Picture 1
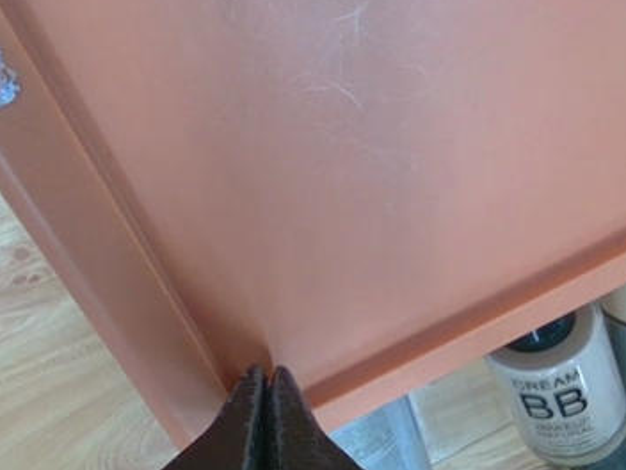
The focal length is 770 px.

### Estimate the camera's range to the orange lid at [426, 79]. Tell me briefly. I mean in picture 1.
Depth: 13.6 centimeters.

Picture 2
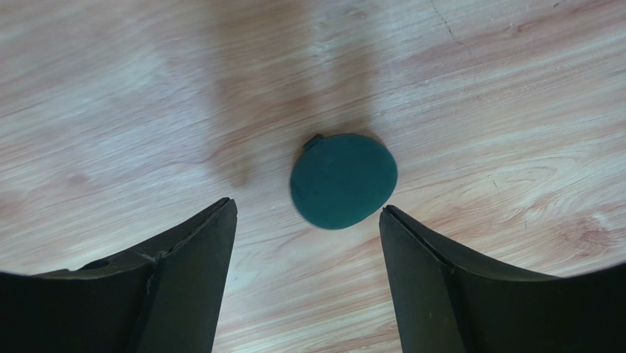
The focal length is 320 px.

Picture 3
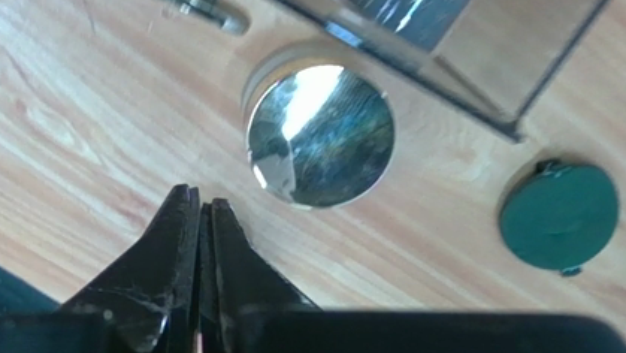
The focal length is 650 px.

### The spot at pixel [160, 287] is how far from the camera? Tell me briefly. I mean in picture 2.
Looks like 7.4 centimeters.

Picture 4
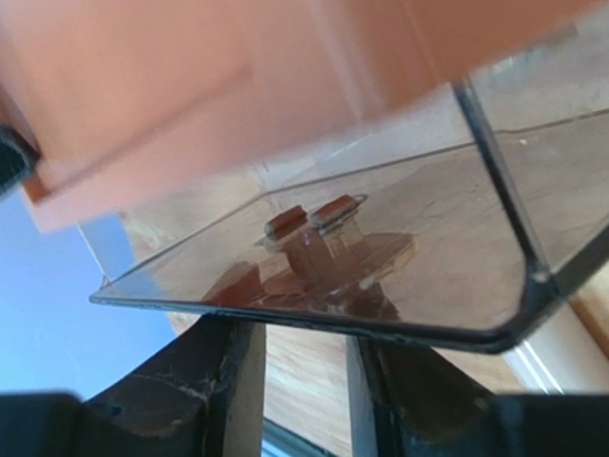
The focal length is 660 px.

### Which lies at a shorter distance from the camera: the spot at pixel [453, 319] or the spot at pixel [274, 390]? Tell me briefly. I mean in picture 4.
Going with the spot at pixel [453, 319].

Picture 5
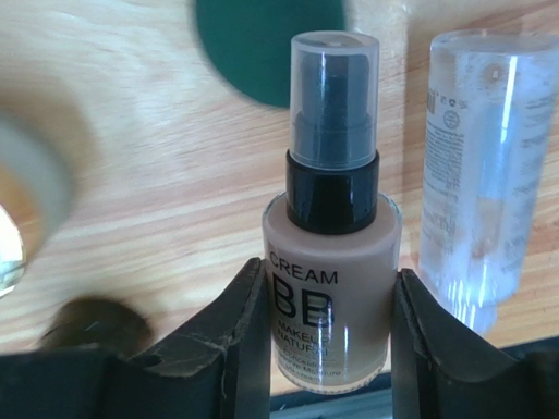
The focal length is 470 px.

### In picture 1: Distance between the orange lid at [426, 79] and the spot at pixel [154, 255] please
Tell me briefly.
They're about 5.6 centimeters apart.

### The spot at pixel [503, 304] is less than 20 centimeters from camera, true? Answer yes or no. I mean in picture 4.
yes

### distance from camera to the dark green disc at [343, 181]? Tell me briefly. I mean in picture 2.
Maybe 15.2 centimeters.

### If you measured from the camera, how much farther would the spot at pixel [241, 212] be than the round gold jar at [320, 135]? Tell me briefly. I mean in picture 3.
Roughly 5.9 centimeters.

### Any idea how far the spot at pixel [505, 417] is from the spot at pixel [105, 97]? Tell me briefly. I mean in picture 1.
They're about 32.4 centimeters apart.

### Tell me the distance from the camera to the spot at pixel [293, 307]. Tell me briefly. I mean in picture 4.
Roughly 11.1 centimeters.

